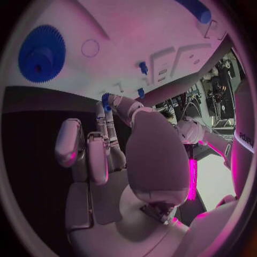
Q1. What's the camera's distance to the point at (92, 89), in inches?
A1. 5.6 in

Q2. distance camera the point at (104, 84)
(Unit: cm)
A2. 14.7 cm

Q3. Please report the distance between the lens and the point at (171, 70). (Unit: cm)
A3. 15.7 cm

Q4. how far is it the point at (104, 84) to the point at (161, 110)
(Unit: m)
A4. 1.604 m

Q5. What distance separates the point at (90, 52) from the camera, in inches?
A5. 2.7 in

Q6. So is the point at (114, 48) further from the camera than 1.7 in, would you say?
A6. yes

